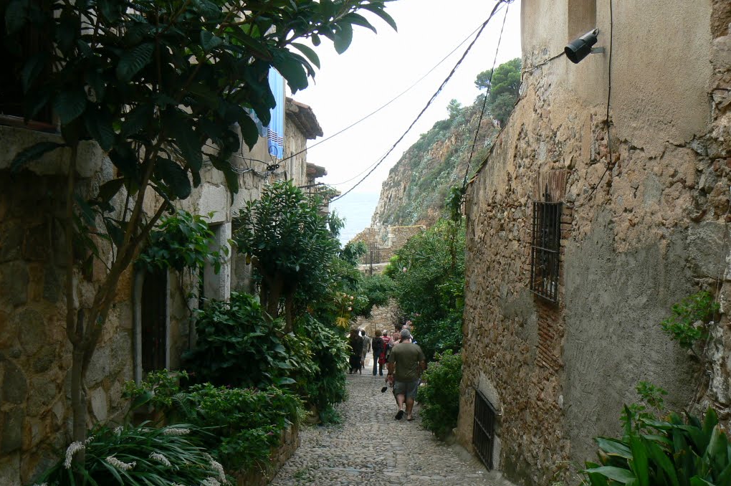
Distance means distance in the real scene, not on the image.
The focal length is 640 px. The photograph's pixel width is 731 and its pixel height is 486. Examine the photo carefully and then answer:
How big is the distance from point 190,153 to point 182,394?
2.46 m

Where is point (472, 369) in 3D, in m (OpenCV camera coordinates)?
(1.42, 1.68, 8.49)

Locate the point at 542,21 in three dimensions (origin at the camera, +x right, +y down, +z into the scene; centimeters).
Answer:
(163, -204, 589)

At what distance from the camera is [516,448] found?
623cm

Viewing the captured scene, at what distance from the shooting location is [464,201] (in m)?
9.44

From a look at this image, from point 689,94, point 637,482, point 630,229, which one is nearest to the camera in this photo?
point 637,482

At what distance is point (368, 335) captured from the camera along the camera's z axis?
30656mm

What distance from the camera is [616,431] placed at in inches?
157

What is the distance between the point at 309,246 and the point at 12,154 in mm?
6361

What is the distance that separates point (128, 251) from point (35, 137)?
2.41ft

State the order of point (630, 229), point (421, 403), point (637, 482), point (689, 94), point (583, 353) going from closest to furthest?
point (637, 482)
point (689, 94)
point (630, 229)
point (583, 353)
point (421, 403)

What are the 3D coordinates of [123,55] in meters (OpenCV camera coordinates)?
(-1.13, -0.88, 2.99)

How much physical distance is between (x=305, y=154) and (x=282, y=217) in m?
11.9

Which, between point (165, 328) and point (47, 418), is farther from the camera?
point (165, 328)

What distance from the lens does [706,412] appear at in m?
2.74

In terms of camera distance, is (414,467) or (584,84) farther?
(414,467)

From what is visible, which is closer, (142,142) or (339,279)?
(142,142)

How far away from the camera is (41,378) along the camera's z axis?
10.7 feet

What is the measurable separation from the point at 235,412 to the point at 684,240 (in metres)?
3.58

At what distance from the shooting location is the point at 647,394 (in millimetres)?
3283

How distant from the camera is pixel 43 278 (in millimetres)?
3285

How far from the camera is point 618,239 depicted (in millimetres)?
4037

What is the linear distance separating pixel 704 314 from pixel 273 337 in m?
4.78
